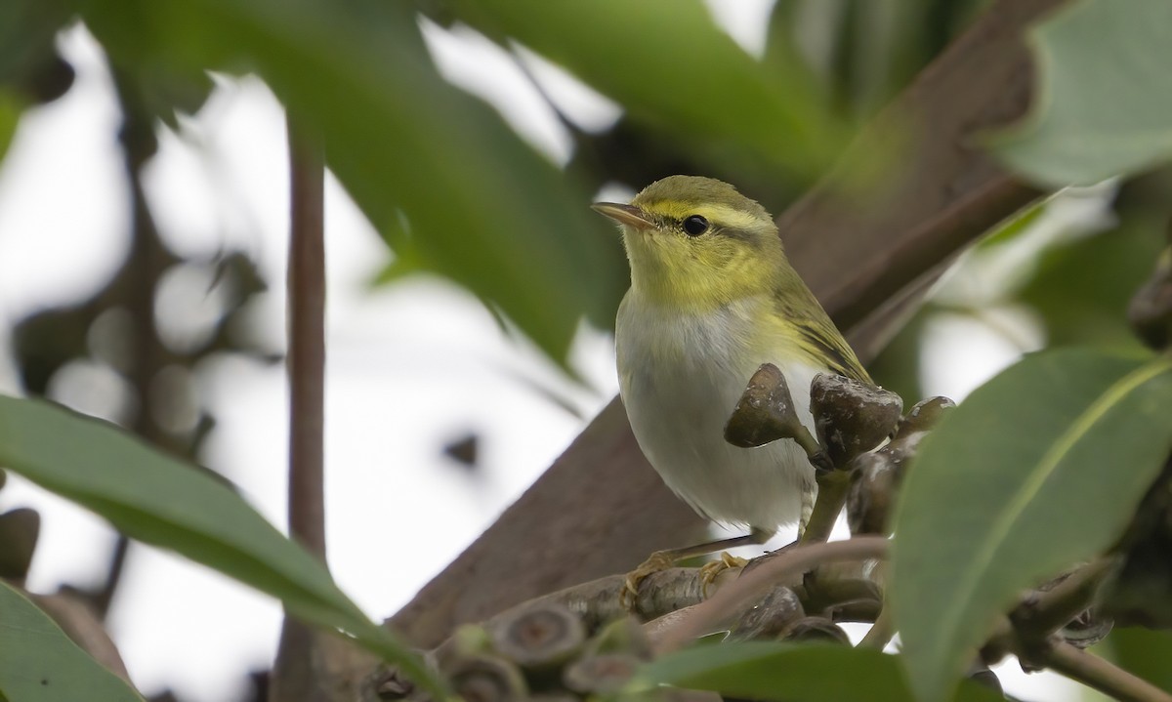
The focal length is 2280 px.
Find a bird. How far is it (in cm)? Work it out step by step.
Pixel: (715, 351)
Edge pixels: (690, 176), (743, 542)
Size in pixels = √((743 - 690)² + (542 - 176)²) = 370 px
Actual size ≈ 7.0 cm
Depth = focal length × actual size / size in pixels = 2280 × 7.0 / 370 = 43.1 cm
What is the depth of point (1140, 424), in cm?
23.7
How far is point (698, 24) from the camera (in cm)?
24.6
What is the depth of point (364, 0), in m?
0.25
